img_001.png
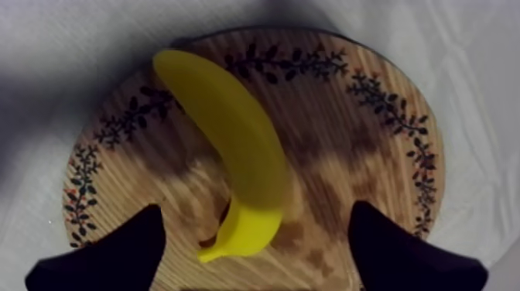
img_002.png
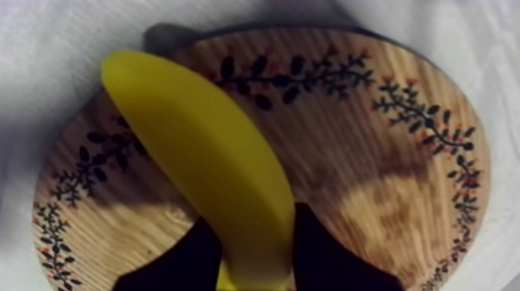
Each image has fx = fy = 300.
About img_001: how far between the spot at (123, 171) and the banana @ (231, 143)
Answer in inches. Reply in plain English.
Measured point to point, the spot at (123, 171) and the banana @ (231, 143) are 3.1 inches apart.
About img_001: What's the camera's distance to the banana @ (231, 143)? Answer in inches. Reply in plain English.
Seen from the camera, the banana @ (231, 143) lies at a depth of 5.5 inches.
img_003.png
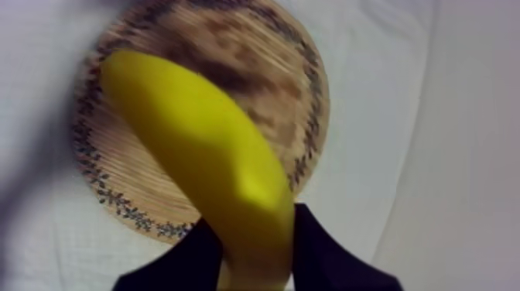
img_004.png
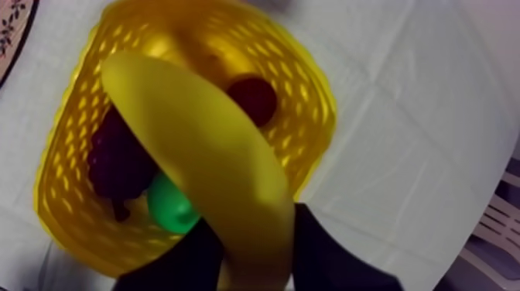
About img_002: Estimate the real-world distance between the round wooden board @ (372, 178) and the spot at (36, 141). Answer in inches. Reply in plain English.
As the crow flies, the round wooden board @ (372, 178) to the spot at (36, 141) is 6.4 inches.
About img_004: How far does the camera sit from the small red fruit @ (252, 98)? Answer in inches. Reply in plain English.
From where the picture was taken, the small red fruit @ (252, 98) is about 10.0 inches away.
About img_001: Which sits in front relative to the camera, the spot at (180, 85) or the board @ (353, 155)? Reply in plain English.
Of the spot at (180, 85) and the board @ (353, 155), the lower depth value goes to the spot at (180, 85).
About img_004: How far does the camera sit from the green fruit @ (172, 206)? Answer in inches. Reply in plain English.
Seen from the camera, the green fruit @ (172, 206) lies at a depth of 9.3 inches.
